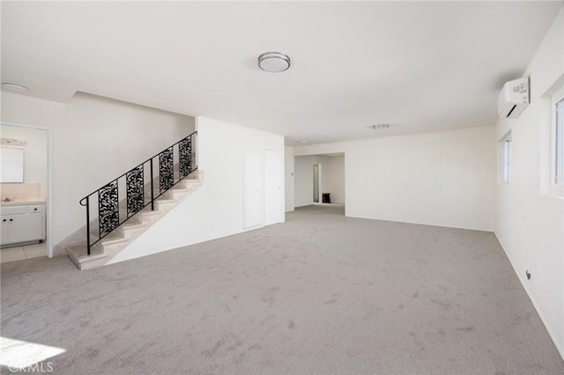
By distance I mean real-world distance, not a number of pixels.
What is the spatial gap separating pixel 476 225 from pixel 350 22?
628 cm

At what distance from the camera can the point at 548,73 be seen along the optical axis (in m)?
2.15

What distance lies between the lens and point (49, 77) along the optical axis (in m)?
3.21

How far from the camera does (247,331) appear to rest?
7.02 ft

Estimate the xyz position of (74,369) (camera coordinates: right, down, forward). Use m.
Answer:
(-1.39, 1.22, 1.72)

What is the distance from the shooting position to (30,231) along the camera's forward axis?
503 centimetres

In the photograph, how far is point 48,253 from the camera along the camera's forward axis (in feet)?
14.1

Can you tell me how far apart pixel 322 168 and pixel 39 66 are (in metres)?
11.1

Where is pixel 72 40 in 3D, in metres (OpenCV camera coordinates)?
(-1.89, -1.33, 2.33)

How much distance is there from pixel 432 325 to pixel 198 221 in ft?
13.9

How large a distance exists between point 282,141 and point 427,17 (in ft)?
18.1

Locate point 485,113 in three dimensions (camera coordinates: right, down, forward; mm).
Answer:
(3859, -1415, 4883)

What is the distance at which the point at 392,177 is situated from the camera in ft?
24.8

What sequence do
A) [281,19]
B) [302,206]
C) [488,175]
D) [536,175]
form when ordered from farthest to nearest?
[302,206], [488,175], [536,175], [281,19]

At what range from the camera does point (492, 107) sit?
14.8 ft

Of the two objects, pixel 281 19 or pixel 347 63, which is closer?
pixel 281 19

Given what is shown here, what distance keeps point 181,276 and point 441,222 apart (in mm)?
6473

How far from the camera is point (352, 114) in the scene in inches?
196

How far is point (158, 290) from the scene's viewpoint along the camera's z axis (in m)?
2.93

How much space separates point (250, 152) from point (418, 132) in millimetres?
4474

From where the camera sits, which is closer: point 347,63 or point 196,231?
point 347,63

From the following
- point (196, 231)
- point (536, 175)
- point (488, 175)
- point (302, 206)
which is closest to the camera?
point (536, 175)

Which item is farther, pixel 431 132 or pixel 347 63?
pixel 431 132
